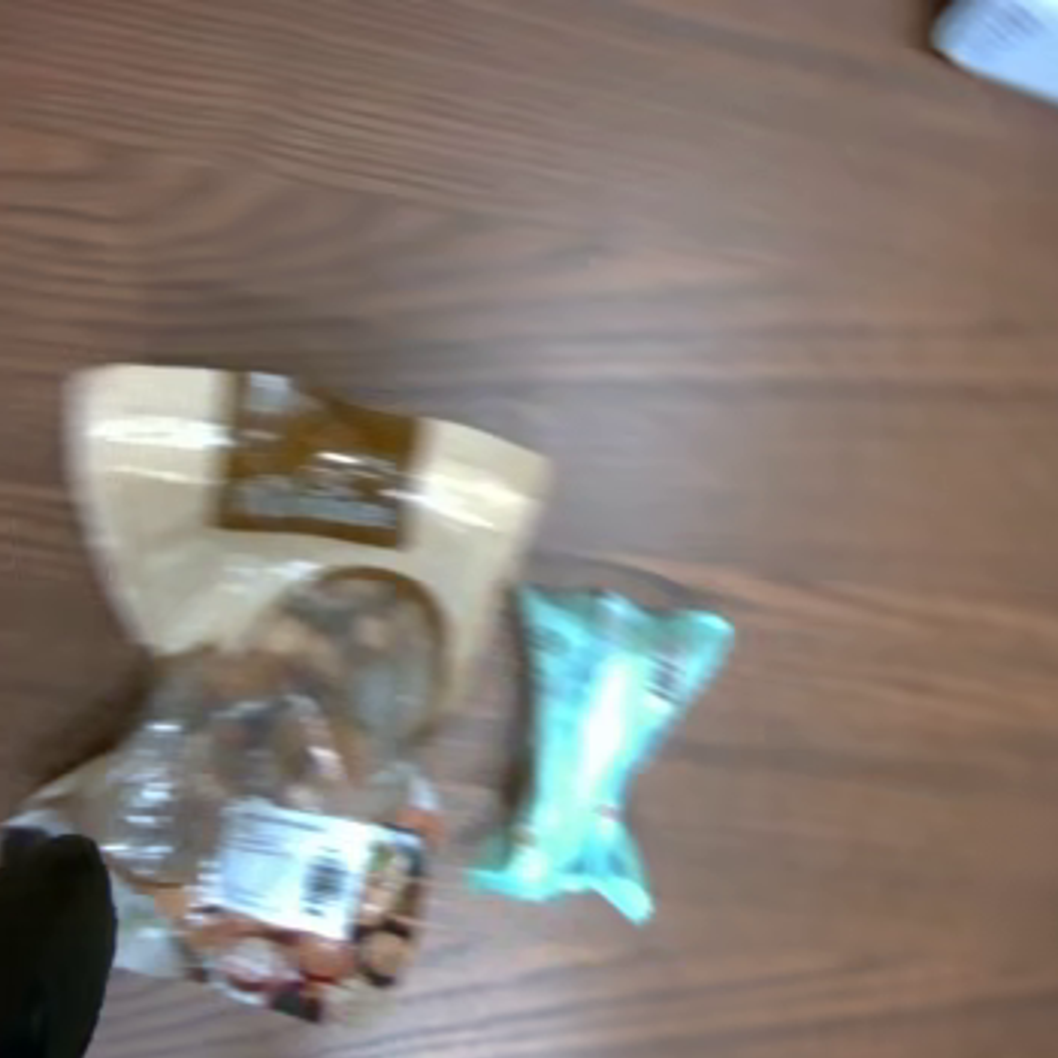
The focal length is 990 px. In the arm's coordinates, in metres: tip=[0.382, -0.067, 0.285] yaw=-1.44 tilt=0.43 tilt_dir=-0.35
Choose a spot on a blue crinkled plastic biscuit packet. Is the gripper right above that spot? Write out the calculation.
Blue crinkled plastic biscuit packet: at (627, 660)
Spot straight below the gripper: (439, 577)
Offset right in the picture ≈ 0.067 m
Offset up in the picture ≈ -0.030 m
Picture right, in the arm's axes = (cos(yaw), sin(yaw)) = (cos(-1.44), sin(-1.44)) = (0.130, -0.991)
Picture up, in the arm's axes = (-sin(yaw), cos(yaw)) = (0.991, 0.130)
Move = offset right · picture right + offset up · picture up = 0.067 · (0.130, -0.991) + (-0.030) · (0.991, 0.130) = (-0.021, -0.070) m
Goal = tip + move = (0.382, -0.067) + (-0.021, -0.070) = (0.361, -0.137) m
Length of the move = √((-0.021)² + (-0.070)²) = 0.073 m
Lined up (within 0.02 m)? 0.073 ≥ 0.02, so no
